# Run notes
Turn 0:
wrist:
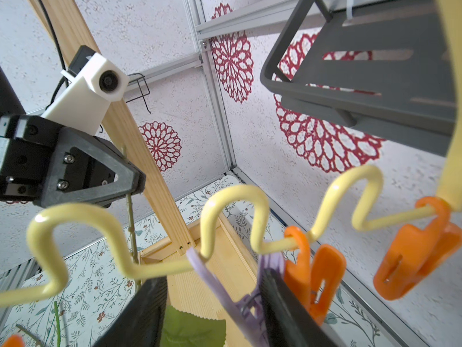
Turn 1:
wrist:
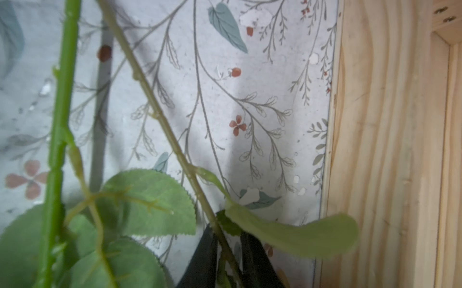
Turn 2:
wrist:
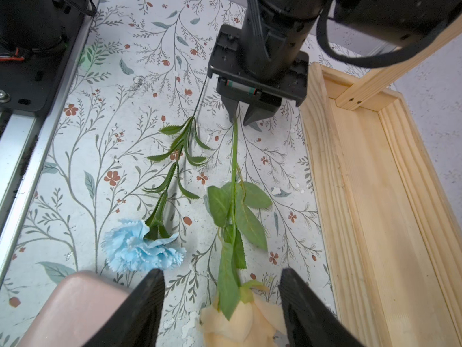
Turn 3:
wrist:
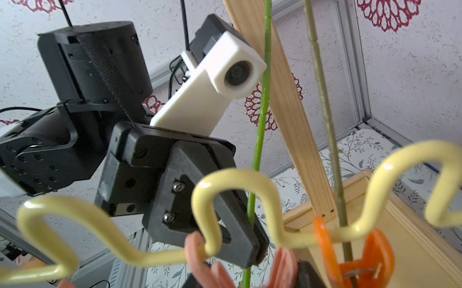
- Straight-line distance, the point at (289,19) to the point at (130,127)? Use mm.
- 533 mm
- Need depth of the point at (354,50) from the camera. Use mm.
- 586 mm
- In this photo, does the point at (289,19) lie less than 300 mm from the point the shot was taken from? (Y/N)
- N
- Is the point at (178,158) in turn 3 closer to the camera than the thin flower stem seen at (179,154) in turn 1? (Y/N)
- N
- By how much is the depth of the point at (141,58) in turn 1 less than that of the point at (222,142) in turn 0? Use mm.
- 631 mm
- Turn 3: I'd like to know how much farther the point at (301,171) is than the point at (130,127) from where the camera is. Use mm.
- 259 mm
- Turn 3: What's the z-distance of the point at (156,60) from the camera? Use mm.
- 563 mm
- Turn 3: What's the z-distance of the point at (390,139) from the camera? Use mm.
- 572 mm
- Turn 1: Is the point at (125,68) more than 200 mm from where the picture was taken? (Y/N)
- N
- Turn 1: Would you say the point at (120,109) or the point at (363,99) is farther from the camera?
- the point at (363,99)
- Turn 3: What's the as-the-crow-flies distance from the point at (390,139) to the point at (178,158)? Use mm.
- 617 mm
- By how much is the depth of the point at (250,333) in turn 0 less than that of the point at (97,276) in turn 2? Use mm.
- 73 mm
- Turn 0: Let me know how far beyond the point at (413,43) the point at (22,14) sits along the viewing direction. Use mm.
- 209 mm
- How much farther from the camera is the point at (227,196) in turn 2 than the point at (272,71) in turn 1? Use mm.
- 131 mm
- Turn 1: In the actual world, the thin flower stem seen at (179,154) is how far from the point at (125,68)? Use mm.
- 51 mm
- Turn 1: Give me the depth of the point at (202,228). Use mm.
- 100 mm
